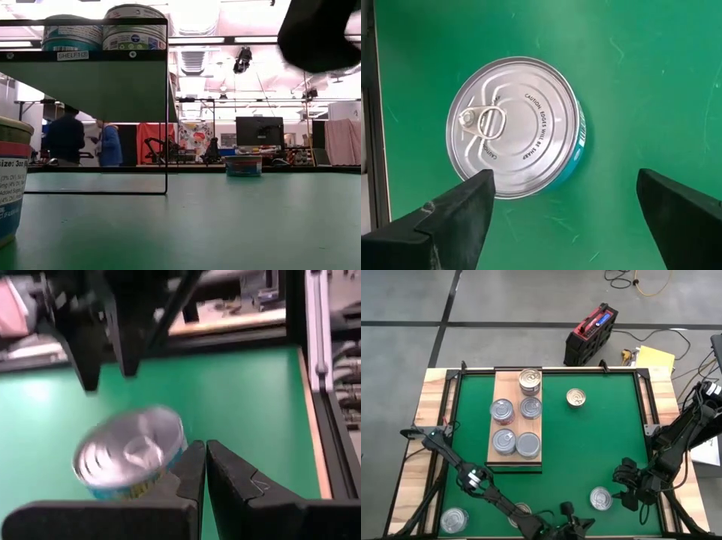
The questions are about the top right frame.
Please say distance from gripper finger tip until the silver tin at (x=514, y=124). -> It measures 64 mm.
